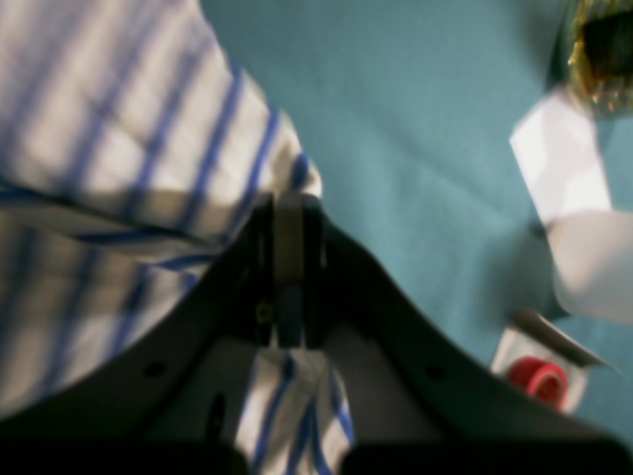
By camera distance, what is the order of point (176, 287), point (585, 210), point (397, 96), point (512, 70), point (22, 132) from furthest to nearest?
point (585, 210)
point (512, 70)
point (397, 96)
point (176, 287)
point (22, 132)

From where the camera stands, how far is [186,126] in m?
0.130

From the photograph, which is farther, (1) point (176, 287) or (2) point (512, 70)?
(2) point (512, 70)

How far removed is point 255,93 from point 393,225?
95 millimetres

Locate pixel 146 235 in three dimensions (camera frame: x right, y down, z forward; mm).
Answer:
(-63, -1, 129)

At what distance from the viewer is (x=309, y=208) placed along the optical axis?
0.099m

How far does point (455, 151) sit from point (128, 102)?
0.539ft

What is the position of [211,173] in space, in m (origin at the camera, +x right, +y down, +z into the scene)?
(-0.040, -0.024, 0.135)

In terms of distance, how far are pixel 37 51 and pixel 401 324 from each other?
13.0 cm

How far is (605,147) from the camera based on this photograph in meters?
0.285

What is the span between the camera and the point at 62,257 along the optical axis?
120 millimetres

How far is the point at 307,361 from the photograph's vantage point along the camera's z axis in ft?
0.551

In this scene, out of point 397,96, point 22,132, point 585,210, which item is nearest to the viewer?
point 22,132

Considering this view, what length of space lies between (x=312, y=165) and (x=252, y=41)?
0.055 m

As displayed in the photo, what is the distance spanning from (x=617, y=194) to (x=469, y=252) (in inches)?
6.96

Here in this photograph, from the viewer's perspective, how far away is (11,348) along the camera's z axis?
0.116 m

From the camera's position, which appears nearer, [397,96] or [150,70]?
[150,70]

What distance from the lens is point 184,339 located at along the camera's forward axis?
63 millimetres

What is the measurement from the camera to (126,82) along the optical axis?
0.389 feet

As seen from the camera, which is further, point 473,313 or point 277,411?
point 473,313

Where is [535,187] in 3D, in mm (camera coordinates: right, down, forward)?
(143, -33, 246)

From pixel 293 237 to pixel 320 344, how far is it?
0.105 ft

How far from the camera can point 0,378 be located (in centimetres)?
11.6
